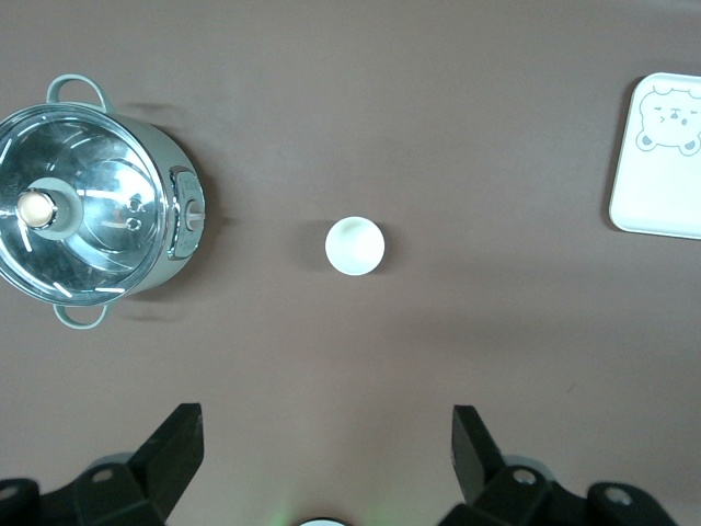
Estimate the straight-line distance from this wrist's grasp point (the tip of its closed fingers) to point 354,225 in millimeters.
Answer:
414

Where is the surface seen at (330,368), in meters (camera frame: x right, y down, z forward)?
(-0.038, 0.160, 0.672)

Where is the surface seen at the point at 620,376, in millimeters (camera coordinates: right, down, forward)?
(421, 172, 665)

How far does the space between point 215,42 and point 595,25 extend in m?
0.536

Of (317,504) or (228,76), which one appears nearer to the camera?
(228,76)

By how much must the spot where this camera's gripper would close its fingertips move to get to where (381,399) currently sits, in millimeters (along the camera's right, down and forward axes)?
(55, 148, 514)

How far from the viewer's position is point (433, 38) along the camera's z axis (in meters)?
0.595

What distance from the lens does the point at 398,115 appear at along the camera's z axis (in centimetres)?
61.2

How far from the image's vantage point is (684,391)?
667 mm

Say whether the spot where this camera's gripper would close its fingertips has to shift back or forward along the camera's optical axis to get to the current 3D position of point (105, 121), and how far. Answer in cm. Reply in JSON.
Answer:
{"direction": "forward", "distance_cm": 32.6}

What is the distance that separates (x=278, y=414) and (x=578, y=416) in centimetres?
48.3

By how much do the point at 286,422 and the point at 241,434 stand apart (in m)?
0.078

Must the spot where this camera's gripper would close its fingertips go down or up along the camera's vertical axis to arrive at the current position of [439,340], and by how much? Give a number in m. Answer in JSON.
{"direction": "down", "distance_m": 0.051}

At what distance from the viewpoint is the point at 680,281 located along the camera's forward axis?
64.1 cm

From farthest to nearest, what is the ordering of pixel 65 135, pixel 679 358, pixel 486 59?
pixel 679 358 > pixel 486 59 > pixel 65 135

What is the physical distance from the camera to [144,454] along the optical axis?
118mm

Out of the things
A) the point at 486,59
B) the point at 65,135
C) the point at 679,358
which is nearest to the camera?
the point at 65,135

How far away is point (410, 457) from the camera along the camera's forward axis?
69.2 cm

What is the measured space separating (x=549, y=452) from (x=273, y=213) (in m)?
0.584

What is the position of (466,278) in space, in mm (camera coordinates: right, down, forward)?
(171, 17, 646)

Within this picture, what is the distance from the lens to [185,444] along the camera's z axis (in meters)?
0.137

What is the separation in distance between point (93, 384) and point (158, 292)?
0.634 feet

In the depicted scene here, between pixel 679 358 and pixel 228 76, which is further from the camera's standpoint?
pixel 679 358

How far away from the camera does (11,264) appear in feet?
1.708

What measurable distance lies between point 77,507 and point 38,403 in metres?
0.765

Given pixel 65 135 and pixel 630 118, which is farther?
pixel 630 118

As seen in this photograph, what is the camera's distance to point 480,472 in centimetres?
11.7
